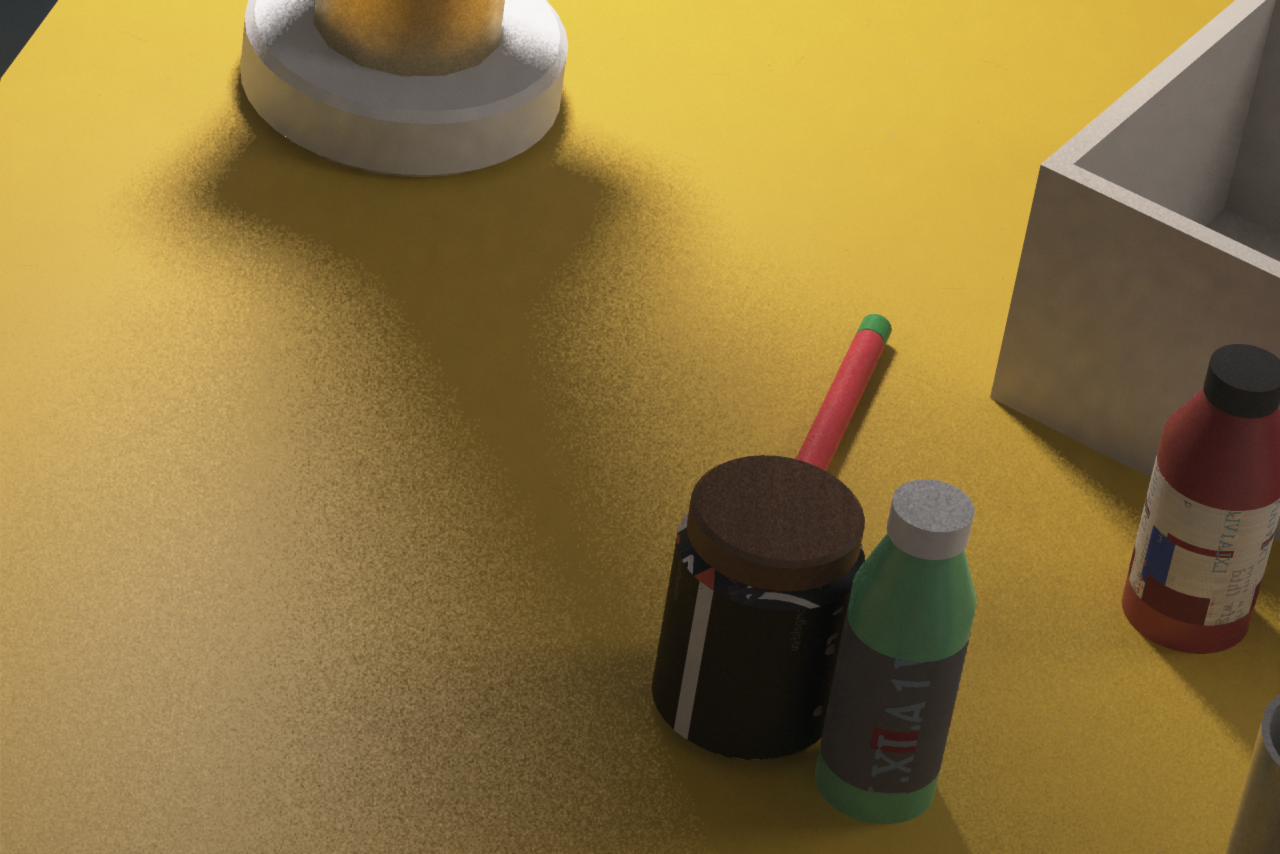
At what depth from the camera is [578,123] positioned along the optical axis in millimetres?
2101

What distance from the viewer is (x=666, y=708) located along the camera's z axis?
1781mm

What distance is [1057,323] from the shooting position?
1.940 metres

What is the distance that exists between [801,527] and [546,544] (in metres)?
0.163

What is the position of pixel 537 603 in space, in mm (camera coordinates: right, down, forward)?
(-40, 69, 1838)

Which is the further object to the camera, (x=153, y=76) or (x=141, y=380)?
(x=153, y=76)

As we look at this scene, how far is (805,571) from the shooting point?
1.722 meters

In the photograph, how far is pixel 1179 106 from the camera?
199.1cm

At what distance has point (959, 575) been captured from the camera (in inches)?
67.14

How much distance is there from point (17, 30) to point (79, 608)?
261 mm

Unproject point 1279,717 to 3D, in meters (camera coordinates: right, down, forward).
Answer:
(0.228, 0.104, 1.683)

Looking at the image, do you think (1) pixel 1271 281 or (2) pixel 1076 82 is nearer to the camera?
(1) pixel 1271 281

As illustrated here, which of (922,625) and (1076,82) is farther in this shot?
(1076,82)

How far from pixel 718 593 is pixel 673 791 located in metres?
0.083

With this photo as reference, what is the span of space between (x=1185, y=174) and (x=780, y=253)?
178 mm

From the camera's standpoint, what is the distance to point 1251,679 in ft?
6.090

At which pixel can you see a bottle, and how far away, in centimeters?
(900, 660), 171.3 centimeters

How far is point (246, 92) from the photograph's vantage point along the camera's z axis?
2.078 m
